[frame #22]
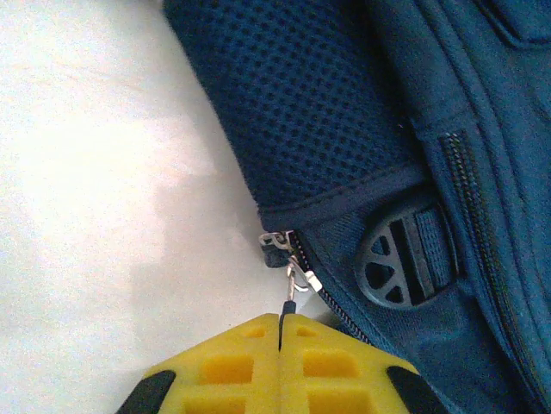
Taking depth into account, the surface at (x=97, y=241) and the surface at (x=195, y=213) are 3.7 cm apart.
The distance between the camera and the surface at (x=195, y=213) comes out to 13.3 cm.
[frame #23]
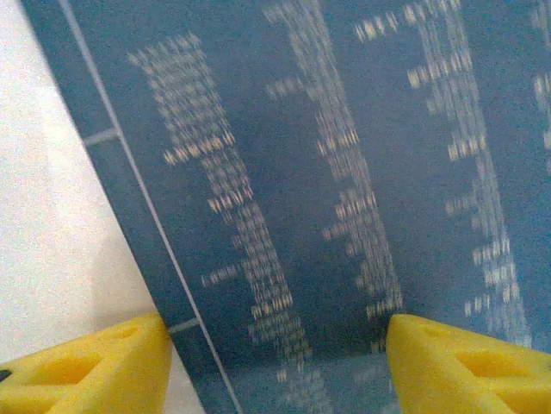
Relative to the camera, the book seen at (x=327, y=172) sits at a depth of 8.5 cm.
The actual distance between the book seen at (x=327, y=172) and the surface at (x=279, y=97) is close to 2.2 cm.
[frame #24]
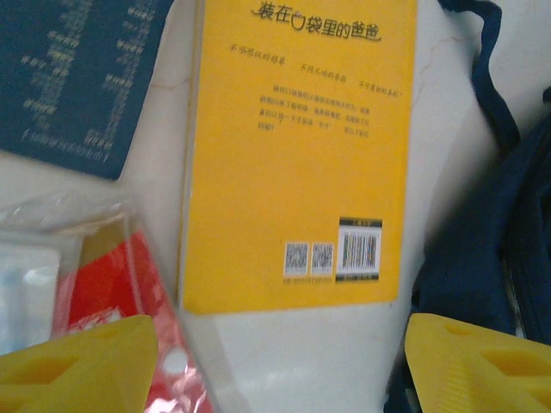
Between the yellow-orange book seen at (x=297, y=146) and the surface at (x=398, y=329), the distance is 15.3 cm.
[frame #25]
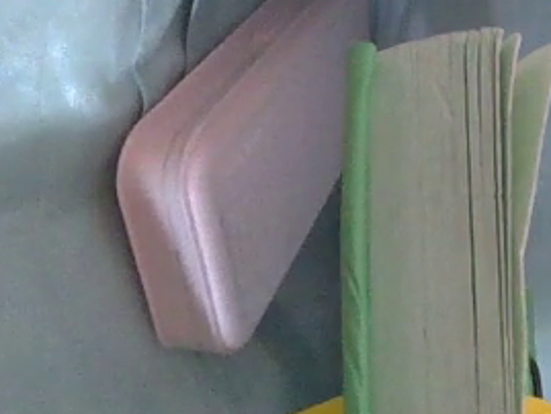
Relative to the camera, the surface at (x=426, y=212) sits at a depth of 6.4 cm.
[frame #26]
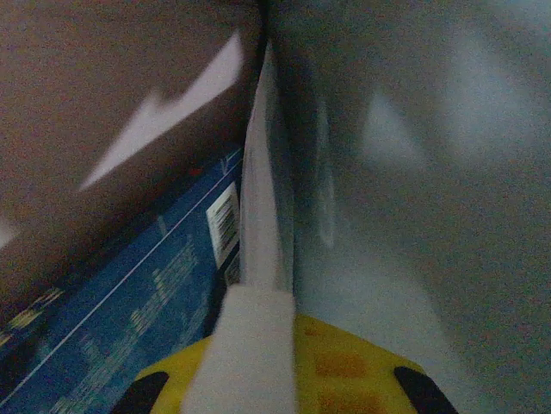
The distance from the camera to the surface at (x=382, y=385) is 5.8 cm.
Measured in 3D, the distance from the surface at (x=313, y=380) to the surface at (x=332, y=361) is 1.2 cm.
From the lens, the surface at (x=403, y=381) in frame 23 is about 8.4 cm away.
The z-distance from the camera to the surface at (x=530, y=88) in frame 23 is 9.0 cm.
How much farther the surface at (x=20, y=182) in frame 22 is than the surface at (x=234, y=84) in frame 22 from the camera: 2.4 cm.
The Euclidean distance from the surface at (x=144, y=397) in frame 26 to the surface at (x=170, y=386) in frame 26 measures 0.4 cm.
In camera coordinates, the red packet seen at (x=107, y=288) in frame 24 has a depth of 15.9 cm.
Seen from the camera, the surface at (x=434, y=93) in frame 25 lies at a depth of 6.5 cm.
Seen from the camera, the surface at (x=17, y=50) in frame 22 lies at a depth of 12.0 cm.
